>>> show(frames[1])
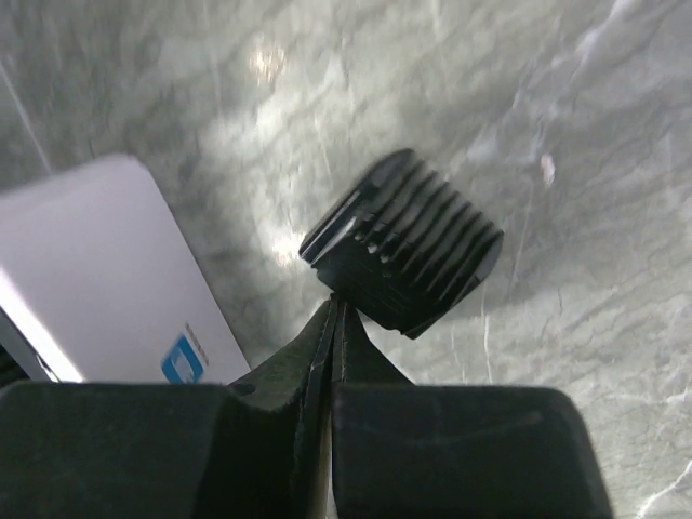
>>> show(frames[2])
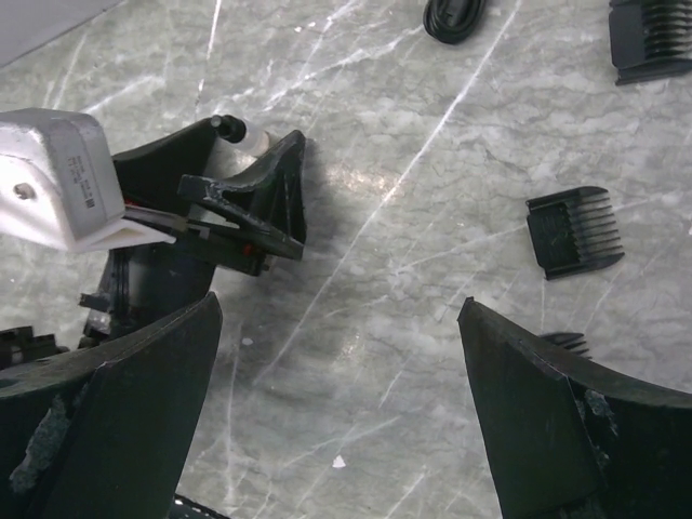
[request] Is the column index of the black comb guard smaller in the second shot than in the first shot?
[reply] No.
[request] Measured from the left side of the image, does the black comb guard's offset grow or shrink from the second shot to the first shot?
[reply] Shrink.
